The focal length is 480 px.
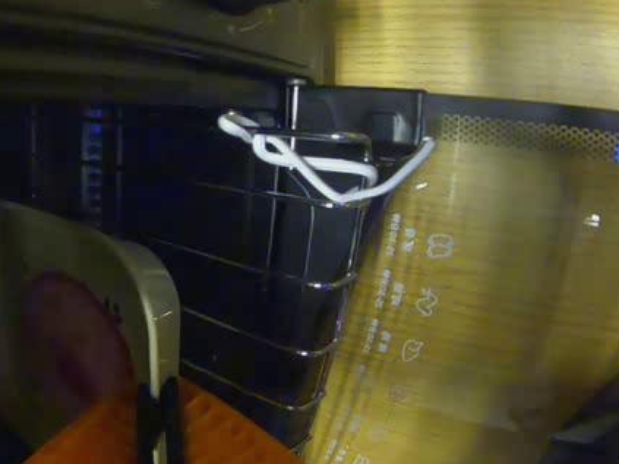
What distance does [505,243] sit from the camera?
0.476 ft

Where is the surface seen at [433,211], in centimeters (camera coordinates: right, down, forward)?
(4.2, -0.7, 15.2)

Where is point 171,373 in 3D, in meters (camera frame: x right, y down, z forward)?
(-0.039, 0.050, 0.135)

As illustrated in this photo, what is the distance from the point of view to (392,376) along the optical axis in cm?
17.6

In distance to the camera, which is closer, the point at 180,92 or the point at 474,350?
the point at 180,92

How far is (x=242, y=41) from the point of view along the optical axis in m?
0.115

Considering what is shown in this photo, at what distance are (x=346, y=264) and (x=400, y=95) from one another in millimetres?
57

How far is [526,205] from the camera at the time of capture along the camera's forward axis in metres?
0.138

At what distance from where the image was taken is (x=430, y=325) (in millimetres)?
164

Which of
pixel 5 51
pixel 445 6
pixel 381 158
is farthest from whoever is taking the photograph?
pixel 445 6

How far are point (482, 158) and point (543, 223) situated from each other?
0.031m

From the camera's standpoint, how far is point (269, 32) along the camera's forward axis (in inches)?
4.97

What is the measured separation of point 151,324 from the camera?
125 mm

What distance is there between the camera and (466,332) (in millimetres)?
159

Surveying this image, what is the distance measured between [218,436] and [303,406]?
52 mm

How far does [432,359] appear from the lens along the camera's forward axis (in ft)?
0.547

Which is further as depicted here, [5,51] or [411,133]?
[411,133]

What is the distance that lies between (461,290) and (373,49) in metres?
0.106

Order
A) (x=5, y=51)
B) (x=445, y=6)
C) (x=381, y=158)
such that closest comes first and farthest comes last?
(x=5, y=51), (x=381, y=158), (x=445, y=6)

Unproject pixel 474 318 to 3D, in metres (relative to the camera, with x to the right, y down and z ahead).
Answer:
(0.060, 0.034, 0.157)

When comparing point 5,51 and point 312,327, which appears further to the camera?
point 312,327

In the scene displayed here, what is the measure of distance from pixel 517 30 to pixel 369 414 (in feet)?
0.571

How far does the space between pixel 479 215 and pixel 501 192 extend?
0.011 m
